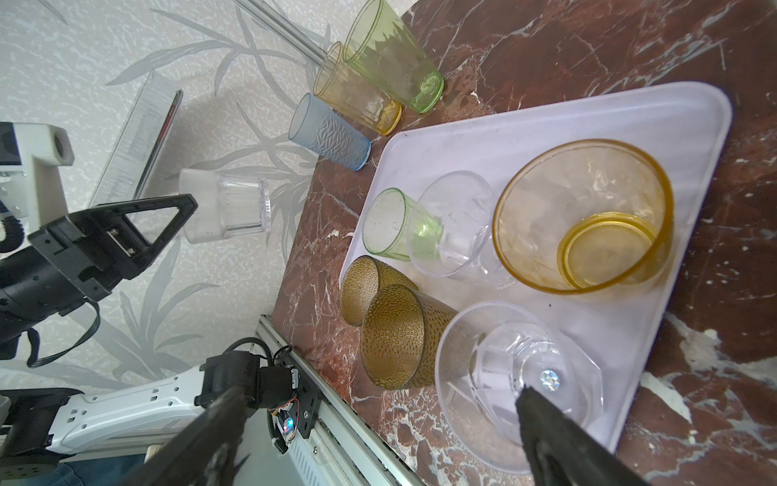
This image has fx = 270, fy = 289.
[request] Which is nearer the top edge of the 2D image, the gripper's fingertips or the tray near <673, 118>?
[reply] the tray near <673, 118>
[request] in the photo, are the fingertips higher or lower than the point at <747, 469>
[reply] higher
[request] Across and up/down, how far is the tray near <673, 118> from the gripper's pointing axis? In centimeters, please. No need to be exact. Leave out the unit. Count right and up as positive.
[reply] 21, 8
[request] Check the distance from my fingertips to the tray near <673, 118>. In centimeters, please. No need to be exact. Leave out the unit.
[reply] 27
